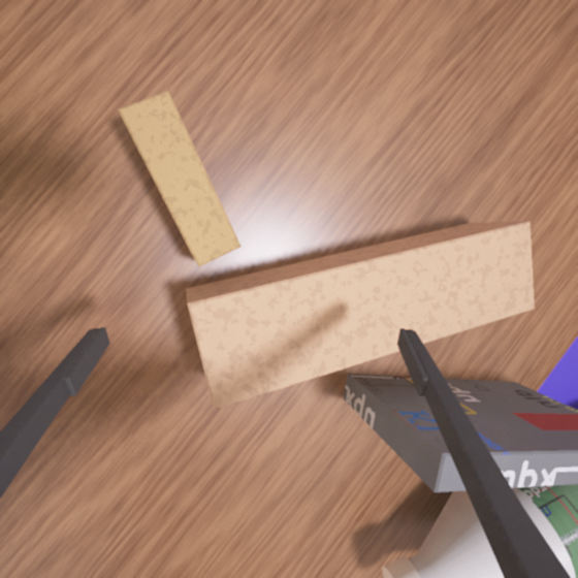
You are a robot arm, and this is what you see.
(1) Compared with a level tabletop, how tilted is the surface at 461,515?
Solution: 82°
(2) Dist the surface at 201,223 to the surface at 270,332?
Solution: 0.05 m
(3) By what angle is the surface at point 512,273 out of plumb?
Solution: 90°
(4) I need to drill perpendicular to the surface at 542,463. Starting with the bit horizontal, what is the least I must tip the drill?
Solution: 90°
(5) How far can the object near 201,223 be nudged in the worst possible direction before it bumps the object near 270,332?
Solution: 0.01 m
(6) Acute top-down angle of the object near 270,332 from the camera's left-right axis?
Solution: 11°
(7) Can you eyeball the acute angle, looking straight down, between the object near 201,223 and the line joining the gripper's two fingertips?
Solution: 65°
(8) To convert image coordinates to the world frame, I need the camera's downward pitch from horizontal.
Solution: 71°
